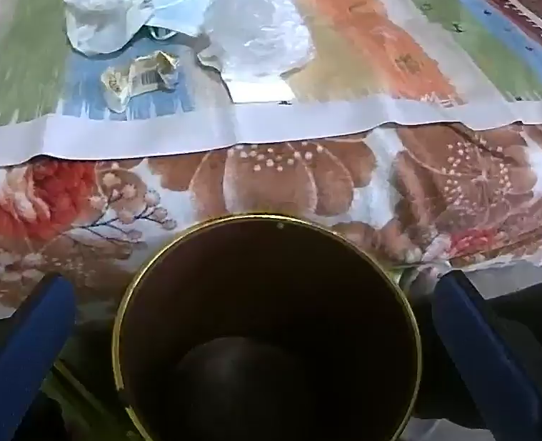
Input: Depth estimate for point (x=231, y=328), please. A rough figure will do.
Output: 56 centimeters.
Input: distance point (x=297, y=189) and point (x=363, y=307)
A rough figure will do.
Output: 14 centimeters.
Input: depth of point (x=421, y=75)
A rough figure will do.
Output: 49 centimeters.
